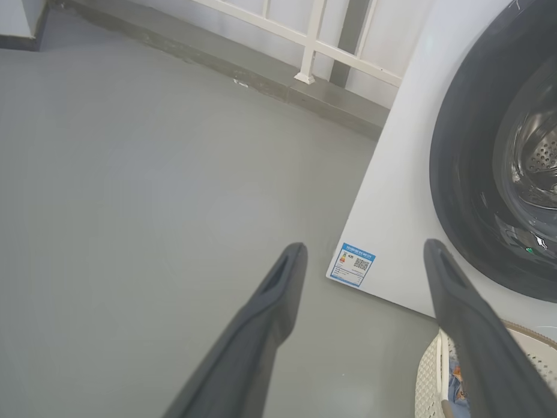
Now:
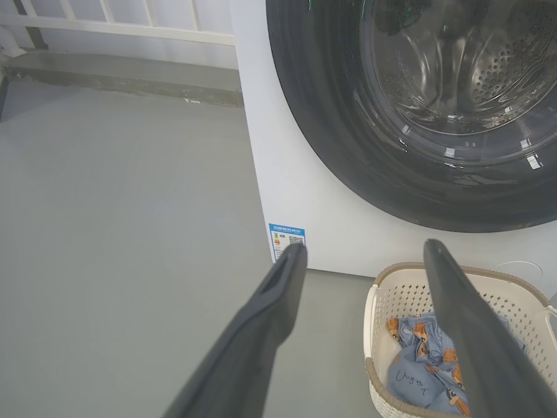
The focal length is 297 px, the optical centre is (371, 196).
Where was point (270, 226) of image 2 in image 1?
[344, 245]
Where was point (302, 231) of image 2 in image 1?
[372, 257]
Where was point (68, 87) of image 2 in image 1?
[109, 31]
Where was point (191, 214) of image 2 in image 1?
[241, 205]
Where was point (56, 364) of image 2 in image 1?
[101, 345]
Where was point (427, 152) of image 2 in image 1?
[523, 220]
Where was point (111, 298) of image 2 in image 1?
[161, 281]
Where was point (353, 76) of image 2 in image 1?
[495, 144]
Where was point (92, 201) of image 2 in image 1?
[138, 167]
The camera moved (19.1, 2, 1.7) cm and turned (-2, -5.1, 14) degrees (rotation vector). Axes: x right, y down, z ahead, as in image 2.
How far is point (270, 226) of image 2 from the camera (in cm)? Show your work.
In image 1: (344, 245)
Lens distortion: small
Corrected for the turn = (344, 245) rotated by (2, 5.1, -14) degrees = (382, 236)
Disparity in x = 382 - 270 = 112 px
Pixels from centre = 382 - 371 = 11 px
Depth = (focal length * move right - pixels from centre * move ahead) / disparity = (297 * 19.1 - 11 * 1.7) / 112 = (5672.7 - 18.7) / 112 = 5654 / 112 = 50.5 cm
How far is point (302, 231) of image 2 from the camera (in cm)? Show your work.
In image 1: (372, 257)
Lens distortion: small
Corrected for the turn = (372, 257) rotated by (2, 5.1, -14) degrees = (412, 241)
Disparity in x = 412 - 302 = 110 px
Pixels from centre = 412 - 371 = 41 px
Depth = (focal length * move right - pixels from centre * move ahead) / disparity = (297 * 19.1 - 41 * 1.7) / 110 = (5672.7 - 69.7) / 110 = 5603 / 110 = 50.9 cm
